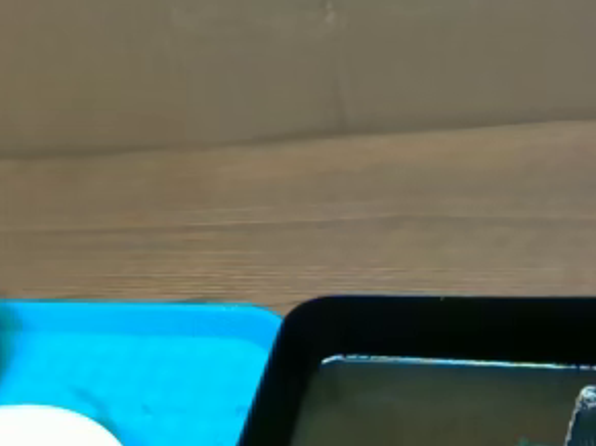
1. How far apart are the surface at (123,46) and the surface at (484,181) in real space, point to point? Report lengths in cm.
36.7 centimetres
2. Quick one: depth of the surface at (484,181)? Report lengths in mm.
524 millimetres
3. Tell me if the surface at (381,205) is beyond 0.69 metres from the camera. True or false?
false
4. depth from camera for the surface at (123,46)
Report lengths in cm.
64.2 centimetres
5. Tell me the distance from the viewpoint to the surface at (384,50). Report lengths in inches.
23.2 inches
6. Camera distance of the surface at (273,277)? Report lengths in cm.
46.0 centimetres
